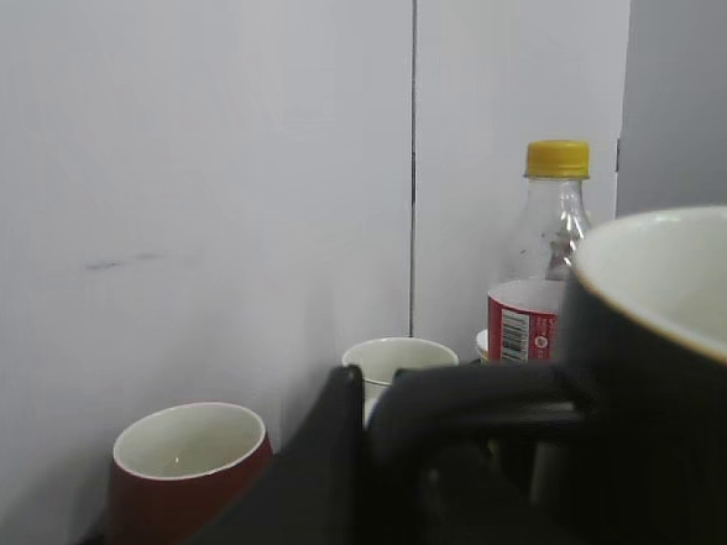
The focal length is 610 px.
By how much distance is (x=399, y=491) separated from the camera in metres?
0.081

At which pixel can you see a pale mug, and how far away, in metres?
(393, 360), 0.455 metres

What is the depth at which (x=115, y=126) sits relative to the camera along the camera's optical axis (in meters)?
0.342

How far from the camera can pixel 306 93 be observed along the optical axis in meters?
0.431

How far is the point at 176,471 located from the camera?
1.131 ft

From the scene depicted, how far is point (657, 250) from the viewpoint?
114 millimetres

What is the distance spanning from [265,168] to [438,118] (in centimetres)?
19.3

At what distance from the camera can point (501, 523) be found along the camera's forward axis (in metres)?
0.072

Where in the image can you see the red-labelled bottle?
(540,281)

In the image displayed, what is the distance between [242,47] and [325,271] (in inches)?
6.84

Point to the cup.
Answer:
(671, 381)

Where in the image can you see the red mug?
[188, 467]

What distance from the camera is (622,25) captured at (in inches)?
29.68

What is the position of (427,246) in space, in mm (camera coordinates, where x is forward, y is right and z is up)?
(557, 58, 24)

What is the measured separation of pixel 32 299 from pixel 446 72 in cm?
37.9

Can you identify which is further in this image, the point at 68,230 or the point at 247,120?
the point at 247,120

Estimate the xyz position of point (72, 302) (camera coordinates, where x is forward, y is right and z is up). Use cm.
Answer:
(34.2, -16.2, -1.6)

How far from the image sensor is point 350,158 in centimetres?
47.1

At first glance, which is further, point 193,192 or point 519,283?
point 193,192

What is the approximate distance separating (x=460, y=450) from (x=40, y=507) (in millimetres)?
344

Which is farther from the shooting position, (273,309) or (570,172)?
(273,309)
